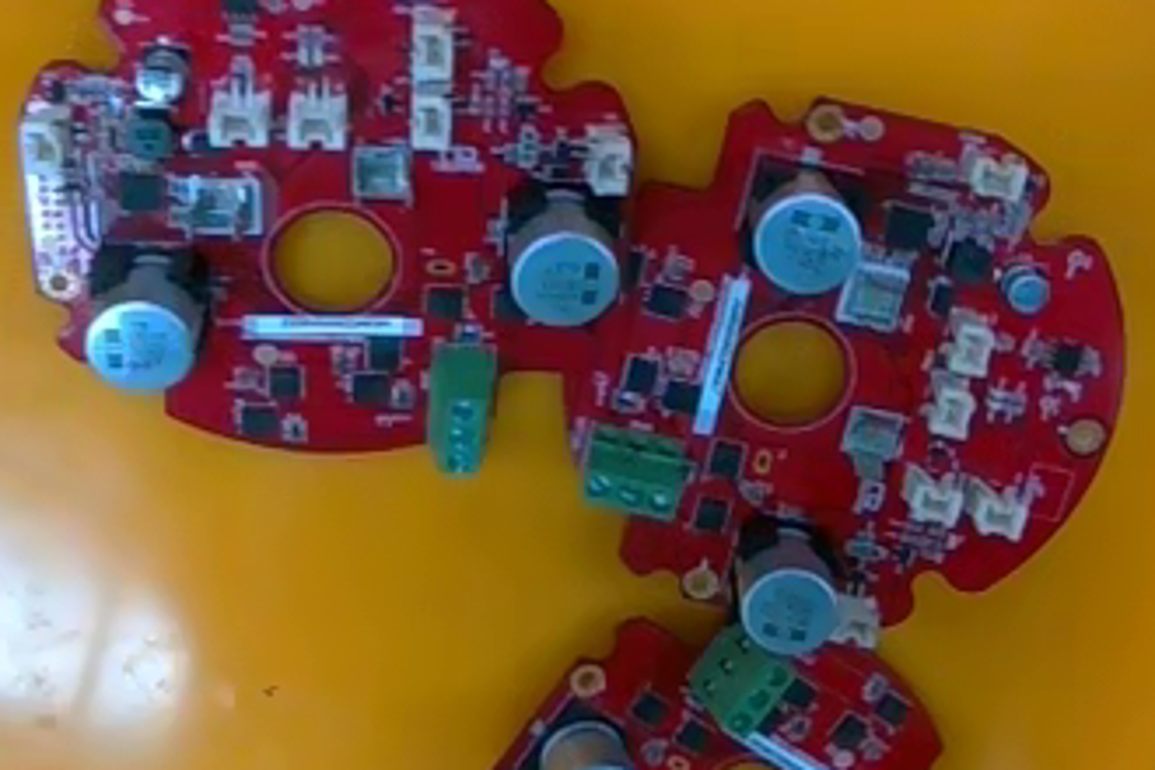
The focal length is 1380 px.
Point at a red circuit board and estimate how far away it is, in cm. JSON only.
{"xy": [946, 229], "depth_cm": 21.9}
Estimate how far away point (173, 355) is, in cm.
20.0
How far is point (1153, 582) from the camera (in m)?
0.256
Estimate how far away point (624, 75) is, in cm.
21.6
